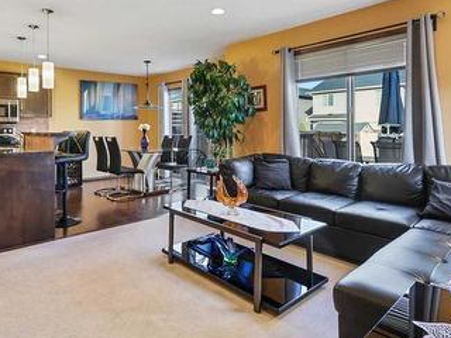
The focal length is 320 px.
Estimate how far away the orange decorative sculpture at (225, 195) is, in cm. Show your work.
Edges: (235, 179), (235, 209)
Physical size ≈ 25.4 cm
Apparent size = 209 - 179 = 30 px
Distance = focal length * physical size / apparent size = 320 * 25.4 / 30 = 270.9 cm
